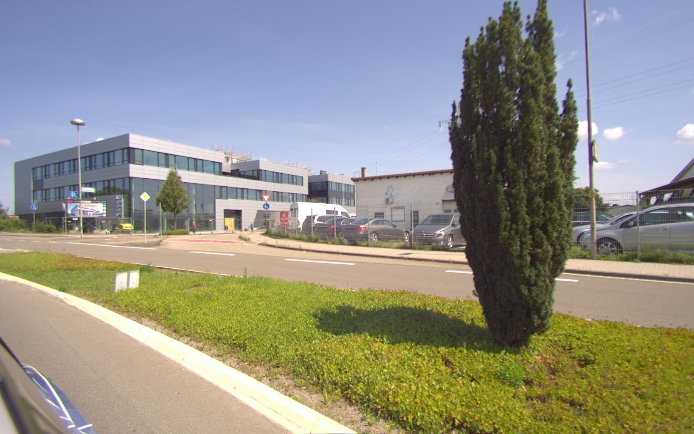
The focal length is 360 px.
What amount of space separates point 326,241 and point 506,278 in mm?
12041

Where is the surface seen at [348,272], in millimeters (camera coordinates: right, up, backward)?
(205, -1559, -10260)

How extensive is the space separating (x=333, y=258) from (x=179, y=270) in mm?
5480

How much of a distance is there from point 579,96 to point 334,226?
16.2 m

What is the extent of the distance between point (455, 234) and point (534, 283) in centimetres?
626

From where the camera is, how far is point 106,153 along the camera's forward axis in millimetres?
56507

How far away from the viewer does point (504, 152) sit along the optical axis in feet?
10.7

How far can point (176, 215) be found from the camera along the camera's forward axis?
129 feet

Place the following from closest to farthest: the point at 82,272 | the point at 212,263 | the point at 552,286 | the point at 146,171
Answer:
the point at 552,286 < the point at 82,272 < the point at 212,263 < the point at 146,171

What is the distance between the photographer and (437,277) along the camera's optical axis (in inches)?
354

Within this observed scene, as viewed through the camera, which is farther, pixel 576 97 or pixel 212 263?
pixel 212 263

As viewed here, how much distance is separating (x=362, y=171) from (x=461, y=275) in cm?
3279

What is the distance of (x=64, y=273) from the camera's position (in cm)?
1035

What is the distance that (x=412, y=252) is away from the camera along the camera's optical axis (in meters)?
14.6

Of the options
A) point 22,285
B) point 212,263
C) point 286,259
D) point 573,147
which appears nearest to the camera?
point 573,147

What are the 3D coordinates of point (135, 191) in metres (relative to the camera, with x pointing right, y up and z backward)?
(-31.22, 3.55, -54.50)

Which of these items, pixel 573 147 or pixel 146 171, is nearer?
pixel 573 147

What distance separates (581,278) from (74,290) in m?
11.4

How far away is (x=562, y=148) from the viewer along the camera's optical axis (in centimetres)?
315

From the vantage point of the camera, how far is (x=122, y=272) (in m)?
10.5

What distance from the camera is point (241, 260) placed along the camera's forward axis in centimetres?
1373

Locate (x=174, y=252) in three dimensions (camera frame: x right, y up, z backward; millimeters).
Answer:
(-8258, -1749, -17786)

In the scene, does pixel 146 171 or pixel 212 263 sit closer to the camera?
pixel 212 263
